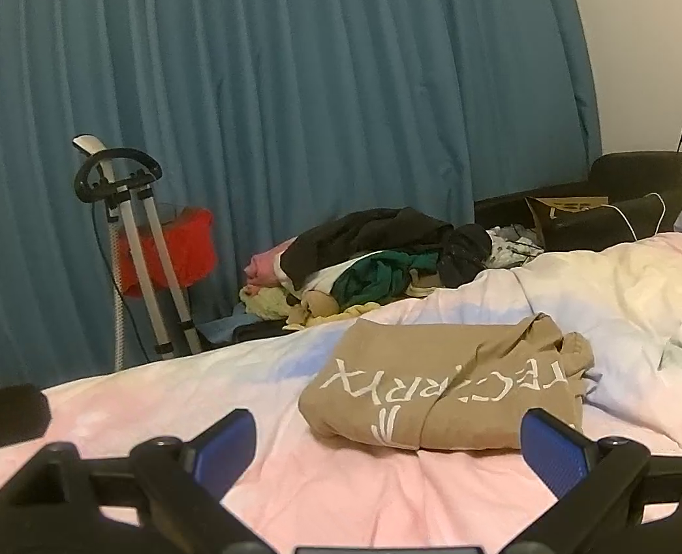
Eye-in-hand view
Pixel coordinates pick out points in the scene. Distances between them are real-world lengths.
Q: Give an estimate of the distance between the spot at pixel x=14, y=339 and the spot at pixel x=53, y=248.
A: 42.0 centimetres
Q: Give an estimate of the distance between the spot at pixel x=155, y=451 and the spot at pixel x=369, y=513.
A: 29.9 centimetres
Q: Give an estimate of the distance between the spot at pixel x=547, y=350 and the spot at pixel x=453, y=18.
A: 158.2 centimetres
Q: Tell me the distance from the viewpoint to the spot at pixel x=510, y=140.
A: 170.0 centimetres
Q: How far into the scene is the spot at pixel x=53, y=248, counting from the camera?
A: 158.5 centimetres
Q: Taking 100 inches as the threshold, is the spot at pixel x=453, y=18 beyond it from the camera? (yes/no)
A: no
